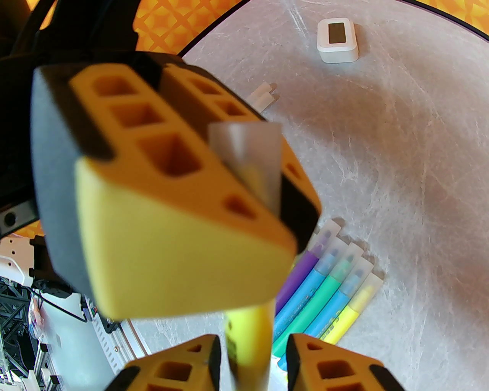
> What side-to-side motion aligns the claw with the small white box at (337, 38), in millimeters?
119 to the right
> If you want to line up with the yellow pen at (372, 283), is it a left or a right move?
right
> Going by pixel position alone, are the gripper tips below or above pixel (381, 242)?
below
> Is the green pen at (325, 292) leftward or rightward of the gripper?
right
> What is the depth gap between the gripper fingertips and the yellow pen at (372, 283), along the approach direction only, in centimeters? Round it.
9
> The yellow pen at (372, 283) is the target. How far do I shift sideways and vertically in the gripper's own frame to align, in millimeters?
109 to the right; 64 down
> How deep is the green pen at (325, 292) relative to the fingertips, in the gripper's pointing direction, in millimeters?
95
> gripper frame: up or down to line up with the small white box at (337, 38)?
up
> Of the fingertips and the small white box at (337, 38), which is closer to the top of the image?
the small white box at (337, 38)
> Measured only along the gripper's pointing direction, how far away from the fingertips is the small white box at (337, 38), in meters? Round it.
0.29
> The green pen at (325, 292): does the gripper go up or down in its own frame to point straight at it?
down
